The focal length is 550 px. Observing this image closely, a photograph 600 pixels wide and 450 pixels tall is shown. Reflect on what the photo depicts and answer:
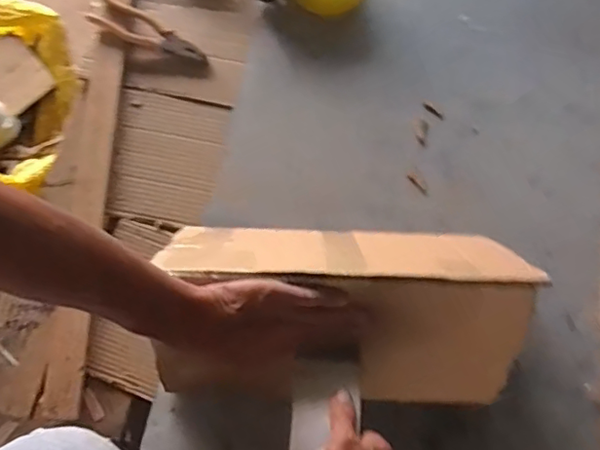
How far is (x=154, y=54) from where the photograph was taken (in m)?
0.84

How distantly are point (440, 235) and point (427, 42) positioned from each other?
0.31m

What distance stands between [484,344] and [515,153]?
33.8cm

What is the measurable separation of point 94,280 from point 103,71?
0.51m

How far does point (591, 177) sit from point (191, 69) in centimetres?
60.7

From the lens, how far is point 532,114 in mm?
807

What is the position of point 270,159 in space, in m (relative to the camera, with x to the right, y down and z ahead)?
(-0.043, -0.095, 0.791)

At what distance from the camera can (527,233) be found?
0.75m

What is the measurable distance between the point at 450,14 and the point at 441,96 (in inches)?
5.63

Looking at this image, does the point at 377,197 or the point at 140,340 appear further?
the point at 377,197

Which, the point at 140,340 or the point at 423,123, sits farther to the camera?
the point at 423,123

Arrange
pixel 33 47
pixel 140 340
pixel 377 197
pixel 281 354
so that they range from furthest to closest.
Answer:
pixel 33 47, pixel 377 197, pixel 140 340, pixel 281 354

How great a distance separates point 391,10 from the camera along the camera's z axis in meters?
0.85

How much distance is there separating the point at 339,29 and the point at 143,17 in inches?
12.14

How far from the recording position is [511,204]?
2.513 feet

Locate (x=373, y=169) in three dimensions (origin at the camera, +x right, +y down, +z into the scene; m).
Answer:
(0.107, -0.080, 0.801)

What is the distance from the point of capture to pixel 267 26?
2.774 ft

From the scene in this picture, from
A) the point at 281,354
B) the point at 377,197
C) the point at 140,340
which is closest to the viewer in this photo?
the point at 281,354

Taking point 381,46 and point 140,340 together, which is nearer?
point 140,340

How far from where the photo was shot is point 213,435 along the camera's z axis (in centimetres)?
68.2

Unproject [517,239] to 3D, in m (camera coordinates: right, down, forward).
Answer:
(0.297, 0.019, 0.750)

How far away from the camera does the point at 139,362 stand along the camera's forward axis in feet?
2.33

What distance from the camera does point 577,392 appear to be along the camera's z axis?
0.68 metres
